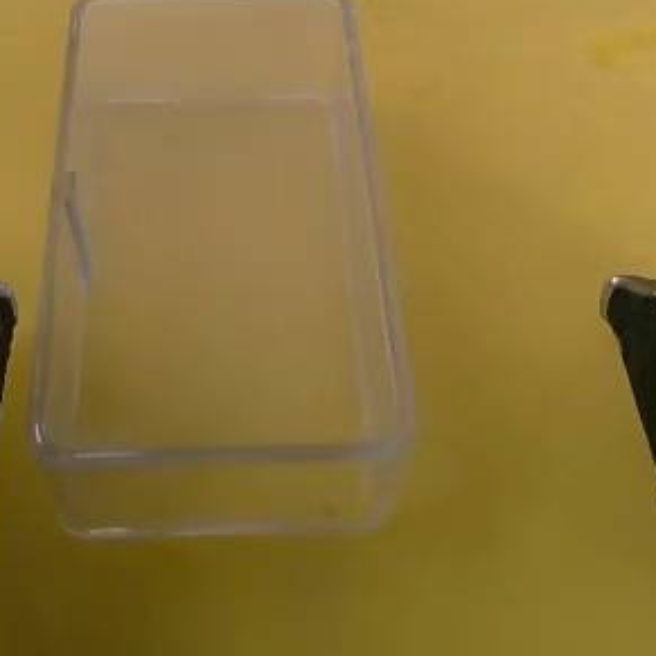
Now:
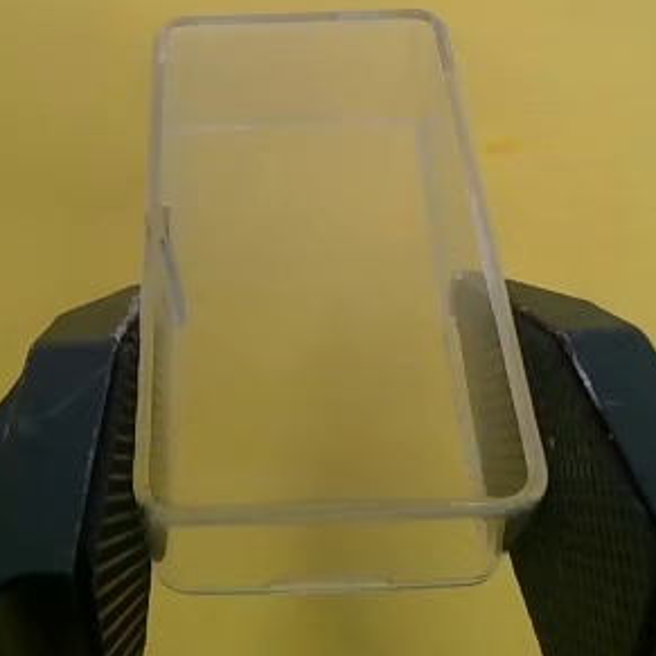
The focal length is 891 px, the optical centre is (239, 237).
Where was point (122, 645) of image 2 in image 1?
on the gripper
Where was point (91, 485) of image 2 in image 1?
on the gripper
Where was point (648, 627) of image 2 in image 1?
on the gripper
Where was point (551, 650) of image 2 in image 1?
on the gripper
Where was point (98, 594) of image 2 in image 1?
on the gripper
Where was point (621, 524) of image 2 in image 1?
on the gripper
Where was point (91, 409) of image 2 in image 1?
on the gripper
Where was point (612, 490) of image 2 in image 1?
on the gripper
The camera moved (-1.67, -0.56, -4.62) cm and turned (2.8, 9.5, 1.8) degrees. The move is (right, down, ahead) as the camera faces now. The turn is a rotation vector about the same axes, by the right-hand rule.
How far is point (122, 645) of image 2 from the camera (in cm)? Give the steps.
In image 1: it moves with the camera, so can't triangulate
Estimated depth ~ 6.8 cm
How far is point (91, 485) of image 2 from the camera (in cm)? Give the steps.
In image 1: it moves with the camera, so can't triangulate
Estimated depth ~ 6.4 cm
